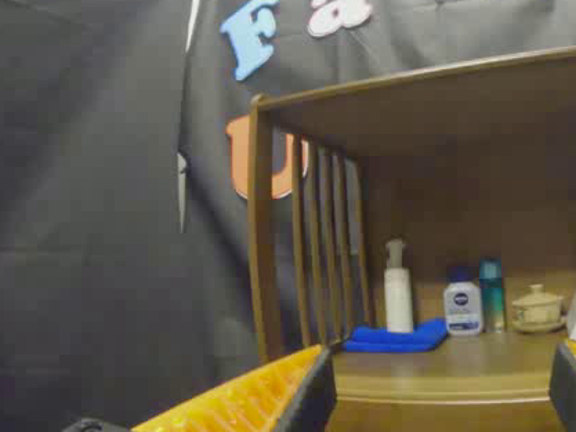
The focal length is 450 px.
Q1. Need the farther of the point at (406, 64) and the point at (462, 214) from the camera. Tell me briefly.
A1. the point at (406, 64)

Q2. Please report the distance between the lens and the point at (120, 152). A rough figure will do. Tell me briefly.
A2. Maybe 130 centimetres.

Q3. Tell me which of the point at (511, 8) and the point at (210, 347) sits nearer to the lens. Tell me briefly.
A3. The point at (511, 8), by the look of it.

